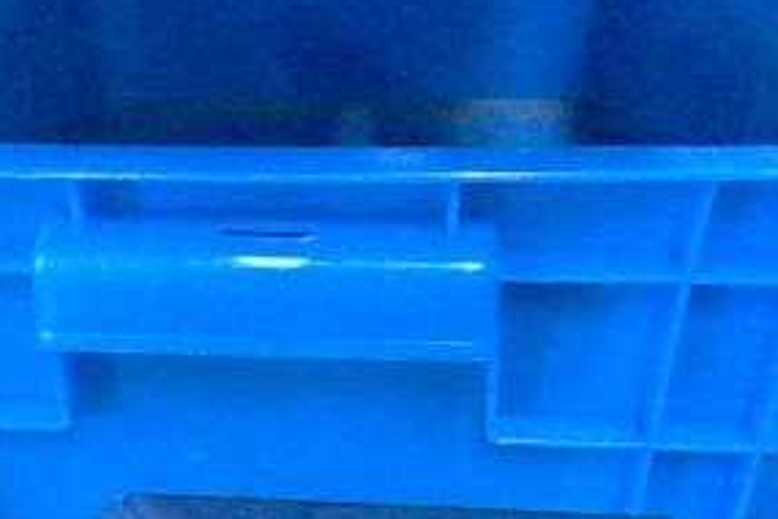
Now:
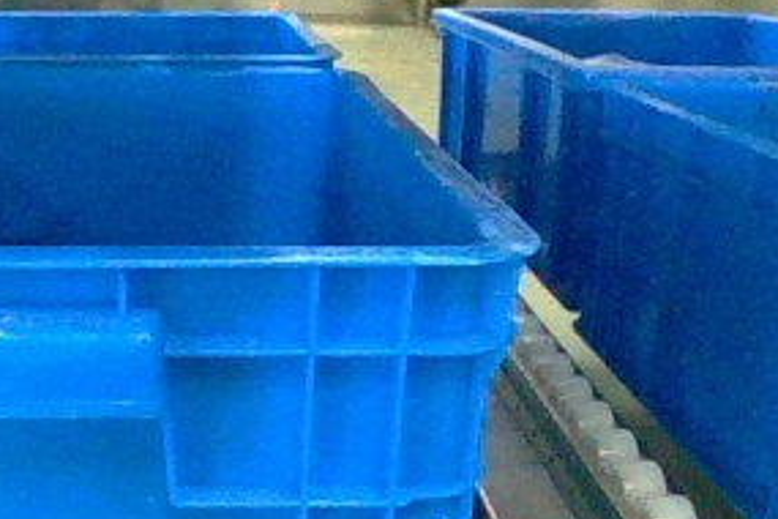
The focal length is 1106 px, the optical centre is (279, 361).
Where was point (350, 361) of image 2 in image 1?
[732, 289]
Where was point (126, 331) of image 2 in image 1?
[457, 259]
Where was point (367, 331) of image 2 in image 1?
[758, 252]
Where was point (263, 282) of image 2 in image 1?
[636, 197]
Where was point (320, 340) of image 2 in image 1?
[700, 264]
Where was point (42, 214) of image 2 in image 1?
[271, 1]
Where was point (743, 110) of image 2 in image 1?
out of view
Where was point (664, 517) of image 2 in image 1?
out of view
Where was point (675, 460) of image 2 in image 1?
out of view
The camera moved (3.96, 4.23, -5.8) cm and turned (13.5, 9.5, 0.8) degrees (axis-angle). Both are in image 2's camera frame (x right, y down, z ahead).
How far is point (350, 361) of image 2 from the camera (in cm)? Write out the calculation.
Same point in image 1: (732, 289)
Lens distortion: small
Corrected for the turn = (732, 289) rotated by (-13.5, -9.5, -0.8) degrees = (534, 544)
Parallax in x = 534 - 350 = 184 px
Pixels from centre = 534 - 279 = 255 px
Depth = (focal length * move right - pixels from centre * move ahead) / parallax = (1106 * 3.96 - 255 * (-5.8)) / 184 = (4379.76 - (-1479)) / 184 = 5858.76 / 184 = 31.8 cm
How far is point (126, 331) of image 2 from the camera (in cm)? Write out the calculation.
Same point in image 1: (457, 259)
Lens distortion: small
Corrected for the turn = (457, 259) rotated by (-13.5, -9.5, -0.8) degrees = (272, 520)
Parallax in y = 520 - 331 = 189 px
Pixels from centre = 520 - 361 = 159 px
Depth = (focal length * move down - pixels from centre * move ahead) / parallax = (1106 * 4.23 - 159 * (-5.8)) / 189 = (4678.38 - (-922.2)) / 189 = 5600.58 / 189 = 29.6 cm
